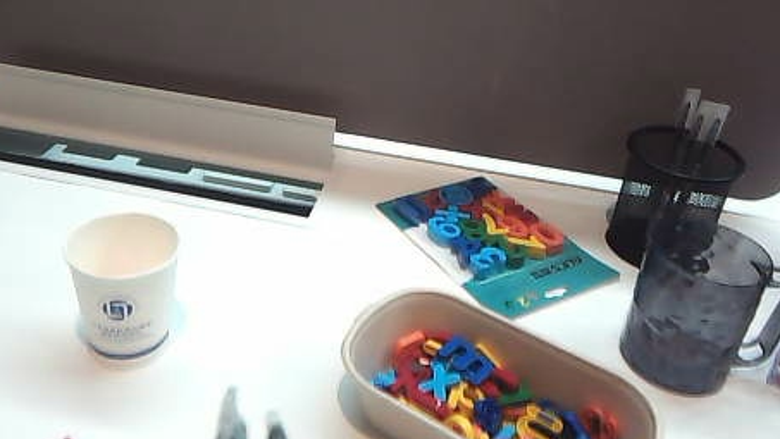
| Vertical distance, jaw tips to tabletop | 12.3 inches |
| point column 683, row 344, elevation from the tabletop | 1.6 inches |
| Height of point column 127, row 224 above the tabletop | 3.1 inches |
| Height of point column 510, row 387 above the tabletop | 0.9 inches |
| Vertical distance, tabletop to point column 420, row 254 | 0.0 inches |
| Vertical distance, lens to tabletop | 15.4 inches |
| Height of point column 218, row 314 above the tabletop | 0.0 inches |
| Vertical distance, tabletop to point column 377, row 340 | 1.1 inches |
